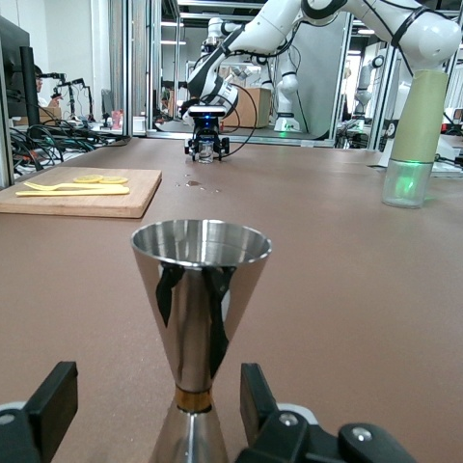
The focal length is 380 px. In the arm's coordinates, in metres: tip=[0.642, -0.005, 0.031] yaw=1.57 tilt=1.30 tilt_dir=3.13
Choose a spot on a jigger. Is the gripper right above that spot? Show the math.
Jigger: at (200, 265)
Where the gripper would land: (159, 376)
Offset right in the picture ≈ 0.014 m
Offset up in the picture ≈ -0.036 m (measured parallel to the ground, though from here the point appears above the landing spot)
Picture right, in the arm's axes = (cos(yaw), sin(yaw)) = (cos(1.57), sin(1.57)) = (0.001, 1.000)
Picture up, in the arm's axes = (-sin(yaw), cos(yaw)) = (-1.000, 0.001)
Move = offset right * picture right + offset up * picture up = 0.014 * (0.001, 1.000) + (-0.036) * (-1.000, 0.001) = (0.036, 0.014) m
New position = tip + move = (0.642, -0.005) + (0.036, 0.014) = (0.678, 0.009) m
Length of the move = sqrt(0.036^2 + 0.014^2) = 0.039 m
Lined up (within 0.02 m)? 0.039 >= 0.02, so no
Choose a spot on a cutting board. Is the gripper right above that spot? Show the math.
Cutting board: at (131, 204)
Where the gripper would land: (159, 376)
Offset right in the picture ≈ -0.062 m
Offset up in the picture ≈ 0.396 m
Picture right, in the arm's axes = (cos(yaw), sin(yaw)) = (cos(1.57), sin(1.57)) = (0.001, 1.000)
Picture up, in the arm's axes = (-sin(yaw), cos(yaw)) = (-1.000, 0.001)
Move = offset right * picture right + offset up * picture up = -0.062 * (0.001, 1.000) + 0.396 * (-1.000, 0.001) = (-0.396, -0.062) m
New position = tip + move = (0.642, -0.005) + (-0.396, -0.062) = (0.246, -0.067) m
Length of the move = sqrt((-0.396)^2 + (-0.062)^2) = 0.401 m
Lined up (within 0.02 m)? 0.401 >= 0.02, so no
